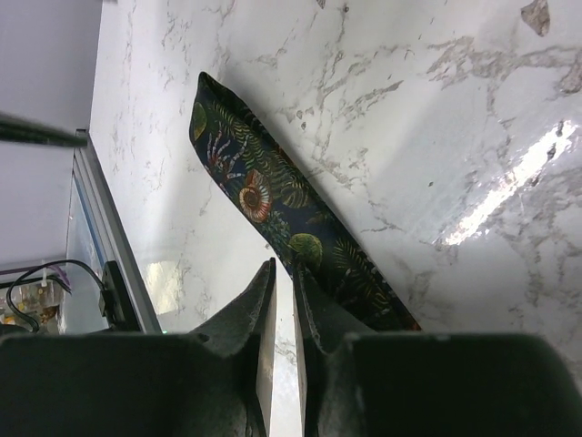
Prompt: closer to camera: the point at (536, 227) or the point at (208, 177)? Answer in a sentence.
Response: The closer one is the point at (536, 227).

Prompt: closer to camera: the point at (407, 188) or the point at (530, 37)? Answer in a sentence.
Response: The closer one is the point at (530, 37).

Prompt: closer to camera: the point at (148, 220) or the point at (525, 137)? Answer in a sentence.
Response: The closer one is the point at (525, 137).

Prompt: how far away is the point at (499, 138) from the camera in this shot
Tell me briefly.
Response: About 9.4 cm.

Prompt: Work out how far the point at (208, 177) is from the point at (407, 188). Tell me briefly.
Response: 13.5 cm or so.

Prompt: Taking depth into account, what's the distance between the point at (148, 220) and the point at (530, 37)? Tell me briefly.
Response: Close to 28.8 cm.

Prompt: Estimate, in the real 3D scene, the distance from the point at (499, 138) to the point at (536, 227). Tell me briefly.
Response: roughly 2.5 cm

